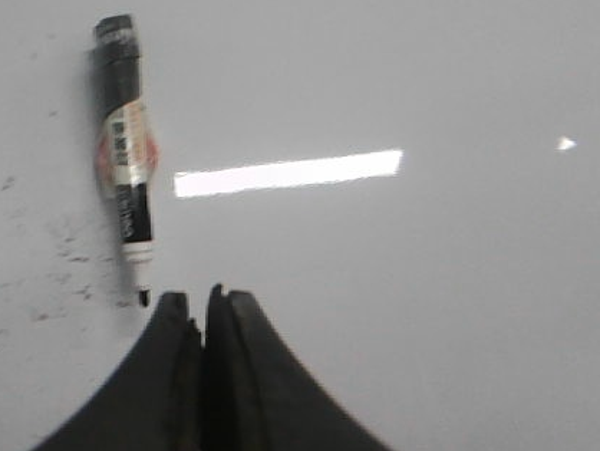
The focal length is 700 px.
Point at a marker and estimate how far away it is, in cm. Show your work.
Position in the image: (128, 152)
Endpoints: (98, 161), (155, 160)
Apparent size = sqrt((155 - 98)^2 + (161 - 160)^2) = 57 px
Real size ≈ 2.8 cm
Depth = focal length * real size / apparent size = 700 * 2.8 / 57 = 34.4 cm
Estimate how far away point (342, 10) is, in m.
0.365
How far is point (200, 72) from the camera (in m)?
0.356
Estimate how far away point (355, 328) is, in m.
0.356
